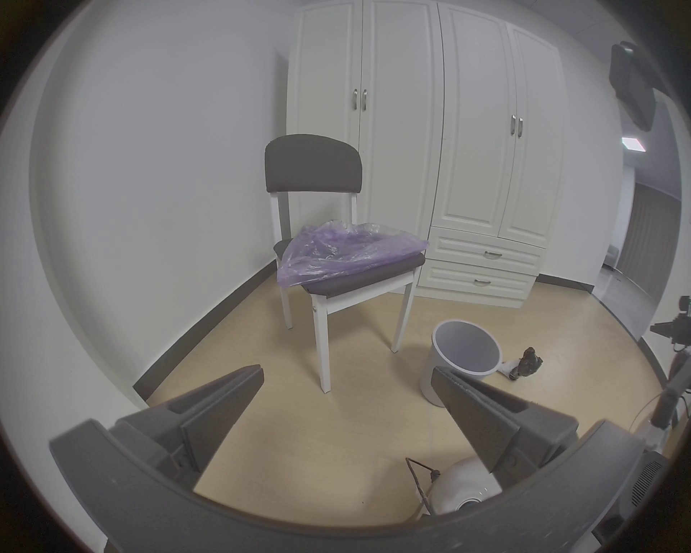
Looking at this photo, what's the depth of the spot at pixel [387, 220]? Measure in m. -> about 0.947 m
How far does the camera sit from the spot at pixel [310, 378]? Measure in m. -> about 0.628 m
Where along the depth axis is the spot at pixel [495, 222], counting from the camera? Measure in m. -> about 0.802 m
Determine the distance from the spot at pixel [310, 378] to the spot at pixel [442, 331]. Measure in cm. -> about 49.6 cm
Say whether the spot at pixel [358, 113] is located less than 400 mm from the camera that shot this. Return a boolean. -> false
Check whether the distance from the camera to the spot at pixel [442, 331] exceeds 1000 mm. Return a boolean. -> false
